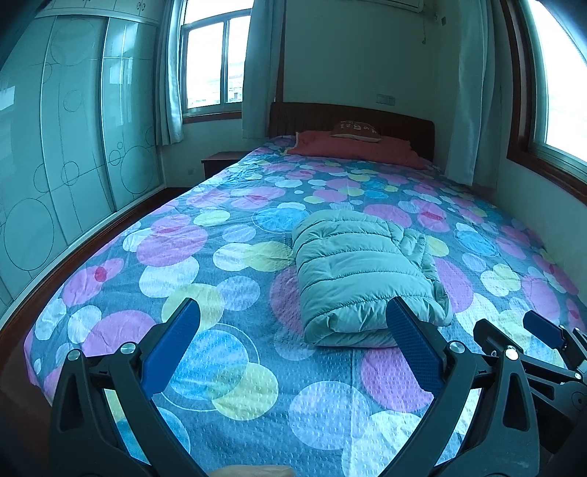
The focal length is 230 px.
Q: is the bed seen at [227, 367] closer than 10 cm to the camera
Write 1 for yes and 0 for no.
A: 0
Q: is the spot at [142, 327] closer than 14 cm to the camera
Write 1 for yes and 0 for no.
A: 0
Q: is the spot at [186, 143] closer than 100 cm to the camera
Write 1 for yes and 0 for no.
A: 0
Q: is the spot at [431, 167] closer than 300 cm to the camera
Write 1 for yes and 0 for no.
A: 1
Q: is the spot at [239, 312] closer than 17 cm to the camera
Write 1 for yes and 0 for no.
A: 0
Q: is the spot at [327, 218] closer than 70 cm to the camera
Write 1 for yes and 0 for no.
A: 1
